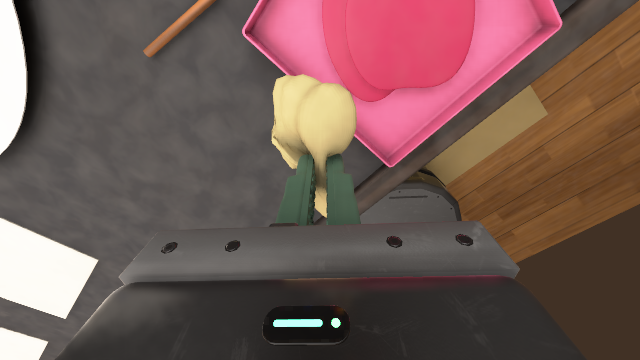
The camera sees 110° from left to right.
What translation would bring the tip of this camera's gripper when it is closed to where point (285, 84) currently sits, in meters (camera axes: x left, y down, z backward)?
(0.023, -0.052, 0.015)

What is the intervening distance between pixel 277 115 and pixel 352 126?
57 mm

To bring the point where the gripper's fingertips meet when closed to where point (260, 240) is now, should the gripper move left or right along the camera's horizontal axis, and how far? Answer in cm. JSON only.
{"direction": "left", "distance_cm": 2.0}

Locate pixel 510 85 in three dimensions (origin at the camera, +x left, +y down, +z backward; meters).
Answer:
(-0.244, -0.121, -0.293)

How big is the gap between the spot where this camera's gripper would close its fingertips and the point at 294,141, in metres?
0.03

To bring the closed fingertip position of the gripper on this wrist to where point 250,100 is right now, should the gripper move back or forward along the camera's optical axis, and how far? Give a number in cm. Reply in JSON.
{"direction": "forward", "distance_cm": 16.1}

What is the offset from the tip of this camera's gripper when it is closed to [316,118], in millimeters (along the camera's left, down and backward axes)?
(3, -26, 29)

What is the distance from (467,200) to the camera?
1305 millimetres

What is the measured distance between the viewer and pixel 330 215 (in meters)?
0.10

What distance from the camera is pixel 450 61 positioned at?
0.28m

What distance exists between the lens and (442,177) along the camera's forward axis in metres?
1.23

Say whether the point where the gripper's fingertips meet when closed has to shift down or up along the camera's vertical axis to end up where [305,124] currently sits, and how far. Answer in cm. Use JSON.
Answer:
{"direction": "up", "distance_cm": 2.4}

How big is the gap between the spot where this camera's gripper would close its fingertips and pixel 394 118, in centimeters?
21.1

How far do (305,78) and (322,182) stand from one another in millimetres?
67

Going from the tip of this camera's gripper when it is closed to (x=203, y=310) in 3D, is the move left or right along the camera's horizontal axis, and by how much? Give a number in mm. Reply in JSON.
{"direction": "left", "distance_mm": 29}

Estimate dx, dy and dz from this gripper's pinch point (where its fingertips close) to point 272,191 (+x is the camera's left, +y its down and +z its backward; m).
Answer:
(0.085, 0.030, -0.242)

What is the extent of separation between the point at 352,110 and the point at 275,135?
0.195 ft

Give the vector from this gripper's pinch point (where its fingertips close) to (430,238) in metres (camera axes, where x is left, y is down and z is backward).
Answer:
(-0.033, 0.028, 0.094)

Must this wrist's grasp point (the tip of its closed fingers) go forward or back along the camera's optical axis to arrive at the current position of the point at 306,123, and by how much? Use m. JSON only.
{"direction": "back", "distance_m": 0.026}

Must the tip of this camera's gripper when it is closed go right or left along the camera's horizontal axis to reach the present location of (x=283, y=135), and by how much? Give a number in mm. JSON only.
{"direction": "left", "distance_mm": 27}
